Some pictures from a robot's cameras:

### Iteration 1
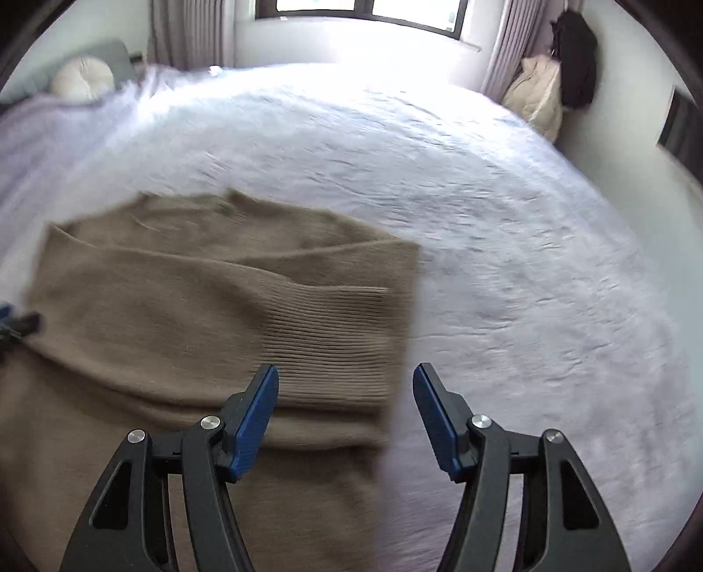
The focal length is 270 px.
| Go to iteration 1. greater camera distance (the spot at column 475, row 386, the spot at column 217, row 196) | the spot at column 217, row 196 |

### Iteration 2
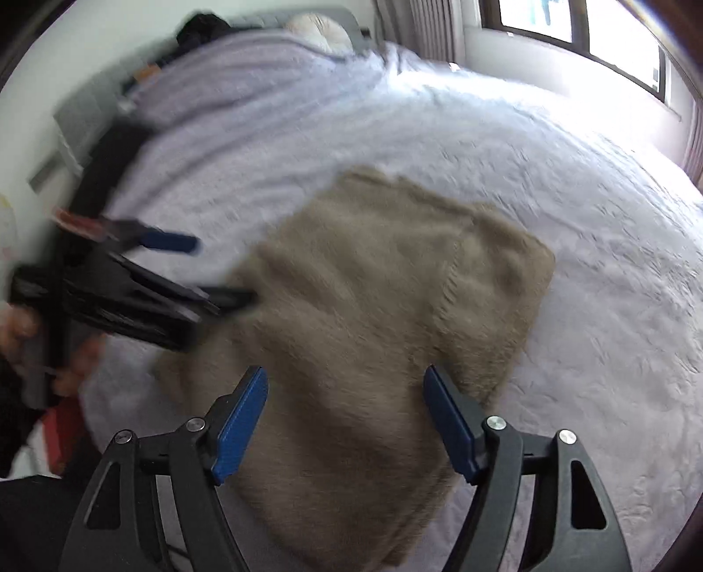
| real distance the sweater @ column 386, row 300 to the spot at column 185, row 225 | 12.3 in |
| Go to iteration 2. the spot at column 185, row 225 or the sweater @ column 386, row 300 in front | the sweater @ column 386, row 300 |
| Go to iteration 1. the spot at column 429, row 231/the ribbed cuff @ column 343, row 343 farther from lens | the spot at column 429, row 231 |
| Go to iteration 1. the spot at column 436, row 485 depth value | 4.5 in |
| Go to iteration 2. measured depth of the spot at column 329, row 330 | 6.0 in |
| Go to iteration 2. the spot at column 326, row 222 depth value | 8.4 in |
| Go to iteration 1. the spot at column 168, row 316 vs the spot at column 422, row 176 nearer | the spot at column 168, row 316 |
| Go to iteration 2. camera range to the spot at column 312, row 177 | 13.3 in |
